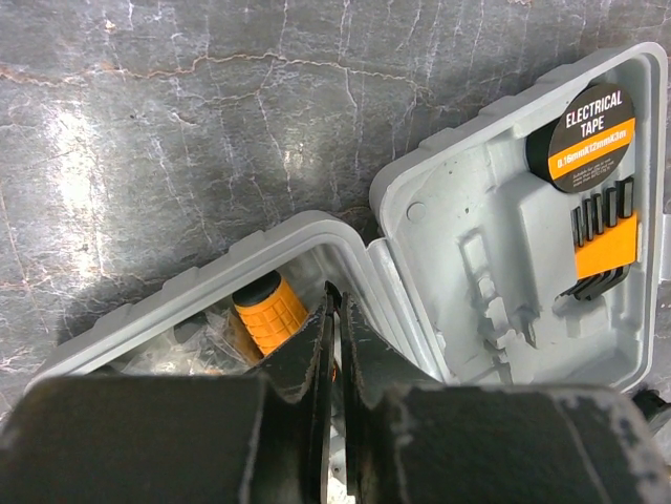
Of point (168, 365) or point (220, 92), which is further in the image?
point (168, 365)

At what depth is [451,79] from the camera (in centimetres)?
14.9

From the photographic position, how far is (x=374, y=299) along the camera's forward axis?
15.6 centimetres

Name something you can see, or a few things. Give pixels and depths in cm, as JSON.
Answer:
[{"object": "black tape roll", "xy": [592, 138], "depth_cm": 16.4}]

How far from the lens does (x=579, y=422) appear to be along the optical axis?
32 millimetres

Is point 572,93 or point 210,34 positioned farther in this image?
point 572,93

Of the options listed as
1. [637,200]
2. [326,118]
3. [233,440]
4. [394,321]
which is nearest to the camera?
[233,440]

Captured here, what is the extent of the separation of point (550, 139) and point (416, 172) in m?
0.056

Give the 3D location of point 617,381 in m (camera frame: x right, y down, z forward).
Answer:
(0.179, 0.083, 0.264)

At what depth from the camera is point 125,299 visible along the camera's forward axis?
14.7cm

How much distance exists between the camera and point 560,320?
205 millimetres

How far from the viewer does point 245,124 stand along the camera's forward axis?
0.134 meters

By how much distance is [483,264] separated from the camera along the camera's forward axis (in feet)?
0.614

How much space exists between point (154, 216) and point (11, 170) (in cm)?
4.0

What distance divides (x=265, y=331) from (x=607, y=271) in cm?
17.3

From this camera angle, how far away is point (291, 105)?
136 millimetres

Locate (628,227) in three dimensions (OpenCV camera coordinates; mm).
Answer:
(136, -12, 193)

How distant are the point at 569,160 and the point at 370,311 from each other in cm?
10.1
